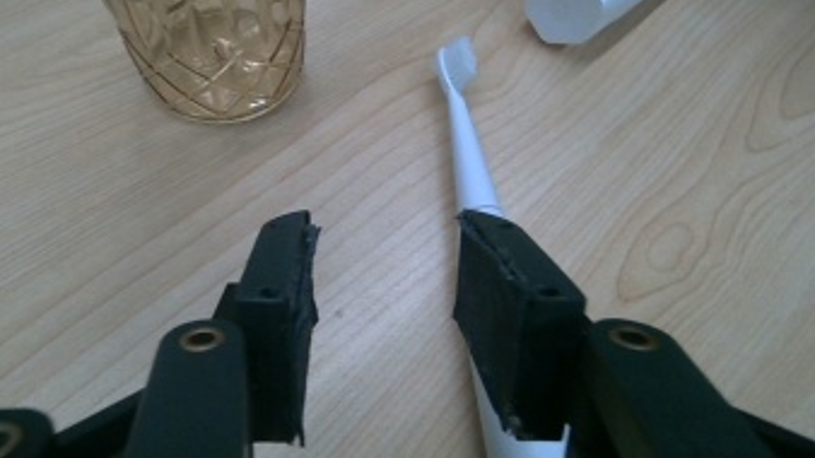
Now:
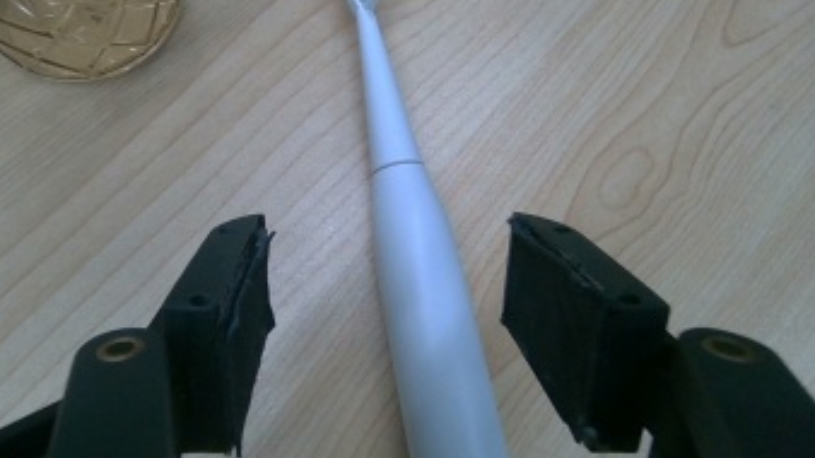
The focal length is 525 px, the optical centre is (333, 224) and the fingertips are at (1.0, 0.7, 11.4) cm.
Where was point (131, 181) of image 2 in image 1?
[247, 205]
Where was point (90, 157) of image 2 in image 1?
[214, 183]
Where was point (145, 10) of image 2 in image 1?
[279, 72]
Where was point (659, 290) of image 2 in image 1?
[705, 343]
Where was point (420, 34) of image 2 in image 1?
[495, 117]
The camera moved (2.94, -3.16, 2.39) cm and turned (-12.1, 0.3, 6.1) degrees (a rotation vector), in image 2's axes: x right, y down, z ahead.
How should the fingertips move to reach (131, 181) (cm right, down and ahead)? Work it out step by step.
Same point in image 1: (247, 205)
Lens distortion: small
With the camera's turn undone = (247, 205) rotated by (12.1, -0.3, -6.1) degrees = (234, 101)
Disparity in x = 234 - 131 = 103 px
Pixels from centre = 234 - 333 = -99 px
Depth = (focal length * move right - pixels from centre * move ahead) / disparity = (525 * 2.94 - (-99) * 2.39) / 103 = (1543.5 - (-236.61)) / 103 = 1780.11 / 103 = 17.3 cm
Right of the camera = (x - centre x) * depth / focal length = (131 - 333) * 17.3 / 525 = -6.7 cm
Down from the camera = (y - centre y) * depth / focal length = (181 - 224) * 17.3 / 525 = -1.4 cm
From the fingertips = (right, down, depth) - fingertips = (-6.7, -1.4, 17.3) - (1.0, 0.7, 11.4) = (-7.7, -2.1, 5.9) cm
Would the fingertips close on that exact spot? no
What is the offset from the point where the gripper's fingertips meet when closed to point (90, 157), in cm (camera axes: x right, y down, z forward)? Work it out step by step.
Same point in image 1: (214, 183)
Lens distortion: small
With the camera's turn undone = (214, 183) rotated by (12.1, -0.3, -6.1) degrees = (197, 82)
Disparity in x = 197 - 90 = 107 px
Pixels from centre = 197 - 333 = -136 px
Depth = (focal length * move right - pixels from centre * move ahead) / disparity = (525 * 2.94 - (-136) * 2.39) / 107 = (1543.5 - (-325.04)) / 107 = 1868.54 / 107 = 17.5 cm
Right of the camera = (x - centre x) * depth / focal length = (90 - 333) * 17.5 / 525 = -8.1 cm
Down from the camera = (y - centre y) * depth / focal length = (157 - 224) * 17.5 / 525 = -2.2 cm
From the fingertips = (right, down, depth) - fingertips = (-8.1, -2.2, 17.5) - (1.0, 0.7, 11.4) = (-9.1, -2.9, 6.1) cm
Would the fingertips close on that exact spot? no
